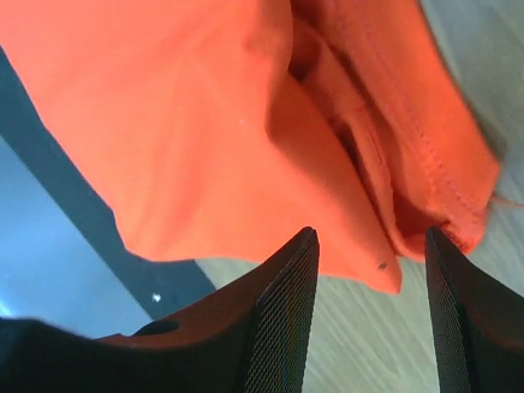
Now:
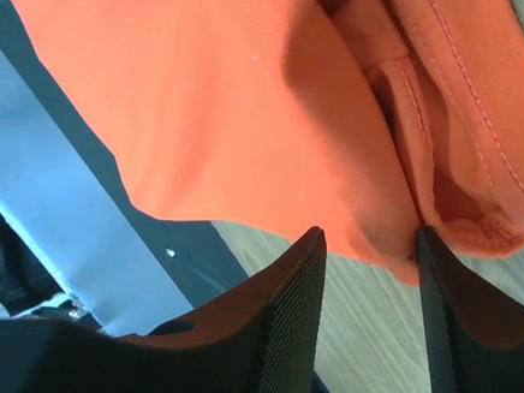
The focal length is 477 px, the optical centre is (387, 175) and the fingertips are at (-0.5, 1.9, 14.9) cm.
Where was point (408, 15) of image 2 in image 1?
[364, 74]
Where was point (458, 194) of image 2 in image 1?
[415, 213]
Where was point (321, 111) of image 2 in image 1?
[297, 156]
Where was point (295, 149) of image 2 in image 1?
[278, 185]
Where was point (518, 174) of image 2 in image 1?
[460, 192]
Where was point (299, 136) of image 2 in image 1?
[282, 173]
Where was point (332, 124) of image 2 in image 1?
[306, 165]
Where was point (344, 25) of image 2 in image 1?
[312, 86]
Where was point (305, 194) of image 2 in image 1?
[287, 224]
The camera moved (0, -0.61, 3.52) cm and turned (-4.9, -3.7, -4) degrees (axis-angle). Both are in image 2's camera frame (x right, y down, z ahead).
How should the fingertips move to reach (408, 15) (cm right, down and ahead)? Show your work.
Same point in image 1: (364, 74)
Lens distortion: small, but there's too little parallax to triangulate reliably
Depth by eye ~ 13.4 cm
Right of the camera = (x - centre x) * depth / focal length = (408 - 387) * 13.4 / 477 = 0.6 cm
Down from the camera = (y - centre y) * depth / focal length = (15 - 175) * 13.4 / 477 = -4.5 cm
From the fingertips = (right, down, depth) - fingertips = (0.6, -4.5, 13.4) - (-0.5, 1.9, 14.9) = (1.1, -6.4, -1.5) cm
Between the fingers? no
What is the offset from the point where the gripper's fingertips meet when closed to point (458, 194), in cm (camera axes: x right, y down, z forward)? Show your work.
Same point in image 1: (415, 213)
Lens distortion: small
Without the rotation = (415, 213) rotated by (4.9, 3.7, 4) degrees = (445, 175)
Disparity in y = 175 - 194 = -19 px
Pixels from centre = 175 - 175 = 0 px
Depth = (focal length * move down - pixels from centre * move ahead) / disparity = (477 * (-0.61) - 0 * 3.52) / (-19) = (-290.97 - 0) / (-19) = -290.97 / (-19) = 15.3 cm
Right of the camera = (x - centre x) * depth / focal length = (458 - 387) * 15.3 / 477 = 2.3 cm
Down from the camera = (y - centre y) * depth / focal length = (194 - 175) * 15.3 / 477 = 0.6 cm
From the fingertips = (right, down, depth) - fingertips = (2.3, 0.6, 15.3) - (-0.5, 1.9, 14.9) = (2.8, -1.3, 0.4) cm
Between the fingers? maybe
